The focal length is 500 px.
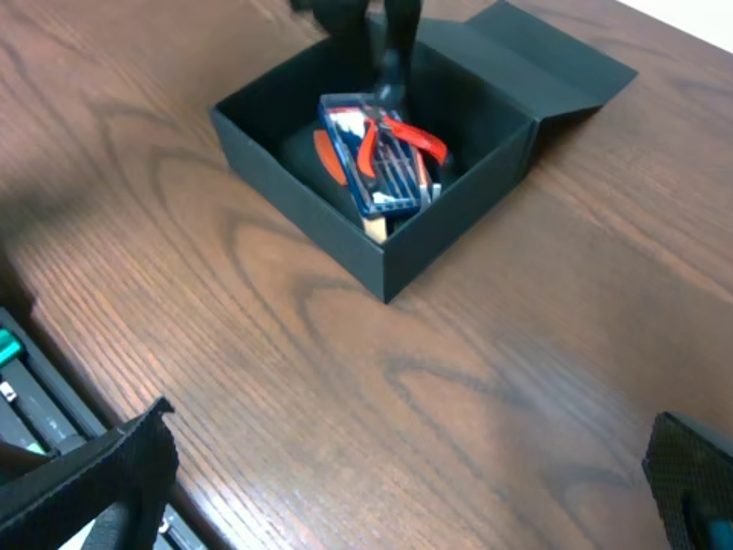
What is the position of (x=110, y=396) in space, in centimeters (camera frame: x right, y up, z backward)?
(-18.1, -8.7, -36.7)

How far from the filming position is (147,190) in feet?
1.518

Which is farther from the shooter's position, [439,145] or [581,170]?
[581,170]

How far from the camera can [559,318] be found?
389 millimetres

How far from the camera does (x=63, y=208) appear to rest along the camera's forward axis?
0.454 m

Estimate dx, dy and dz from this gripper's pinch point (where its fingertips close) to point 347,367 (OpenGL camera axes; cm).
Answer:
(-2.1, -3.4, -27.8)

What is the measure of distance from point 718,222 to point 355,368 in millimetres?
362

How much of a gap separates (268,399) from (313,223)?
0.137 meters

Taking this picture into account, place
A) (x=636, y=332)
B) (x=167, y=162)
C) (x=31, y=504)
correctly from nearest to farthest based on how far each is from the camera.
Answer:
(x=31, y=504), (x=636, y=332), (x=167, y=162)

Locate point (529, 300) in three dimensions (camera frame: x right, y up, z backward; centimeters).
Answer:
(13.4, -2.1, -39.8)

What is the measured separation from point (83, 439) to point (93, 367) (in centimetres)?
6.1

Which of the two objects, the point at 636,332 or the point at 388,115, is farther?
the point at 388,115

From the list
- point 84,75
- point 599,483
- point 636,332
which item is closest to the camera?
point 599,483

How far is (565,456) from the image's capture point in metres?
0.335

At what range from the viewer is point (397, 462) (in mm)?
337

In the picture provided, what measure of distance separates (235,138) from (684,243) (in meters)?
0.398

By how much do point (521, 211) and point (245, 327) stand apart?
0.855ft

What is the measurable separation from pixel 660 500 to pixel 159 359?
360mm

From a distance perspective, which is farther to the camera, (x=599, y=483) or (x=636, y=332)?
(x=636, y=332)

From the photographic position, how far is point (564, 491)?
32.4 centimetres

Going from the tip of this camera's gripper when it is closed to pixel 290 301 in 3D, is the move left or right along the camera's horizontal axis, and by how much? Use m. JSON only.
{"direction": "left", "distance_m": 0.067}

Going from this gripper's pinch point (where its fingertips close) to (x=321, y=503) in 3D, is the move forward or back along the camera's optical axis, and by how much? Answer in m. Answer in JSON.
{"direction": "forward", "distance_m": 0.232}

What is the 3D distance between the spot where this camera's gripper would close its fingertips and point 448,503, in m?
0.261

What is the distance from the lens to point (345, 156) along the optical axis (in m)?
0.429

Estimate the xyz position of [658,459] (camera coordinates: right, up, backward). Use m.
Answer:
(0.054, -0.034, -0.087)

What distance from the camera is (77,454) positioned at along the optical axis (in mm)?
78

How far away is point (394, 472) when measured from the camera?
1.096 feet
